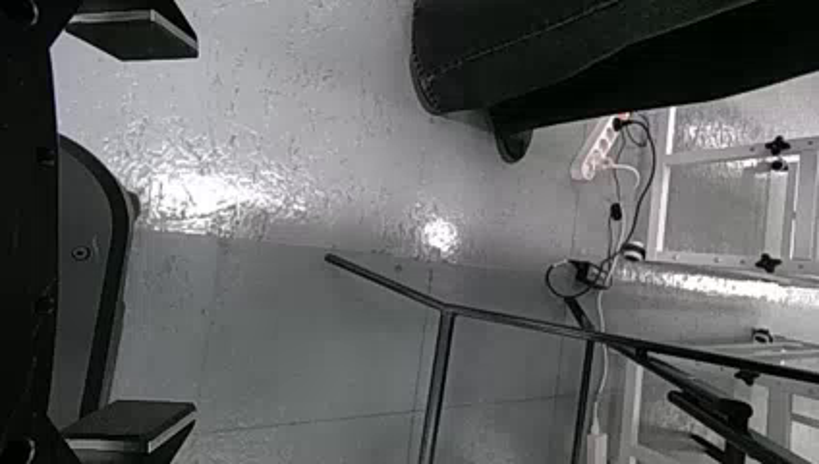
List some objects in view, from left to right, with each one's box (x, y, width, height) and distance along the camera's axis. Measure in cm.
black metal frame: [325, 253, 494, 211], 36.2 cm
white power strip: [570, 112, 60, 70], 103.6 cm
black power adapter: [570, 261, 37, 29], 106.1 cm
white metal frame: [616, 338, 203, 126], 109.6 cm

